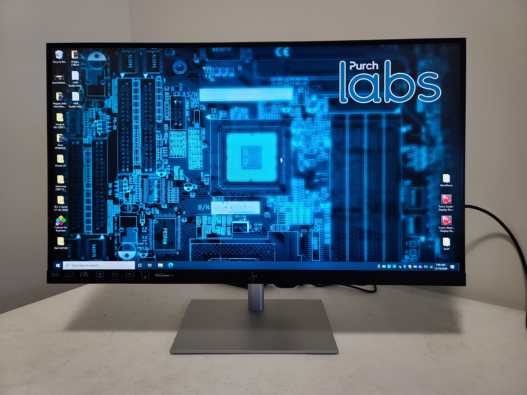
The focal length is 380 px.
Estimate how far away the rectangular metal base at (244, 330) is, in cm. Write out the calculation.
Edges: (177, 331), (332, 331)
Real size ≈ 27.5 cm
Size in pixels = 332 − 177 = 155 px
Distance = focal length × real size ÷ size in pixels = 380 × 27.5 ÷ 155 = 67.4 cm
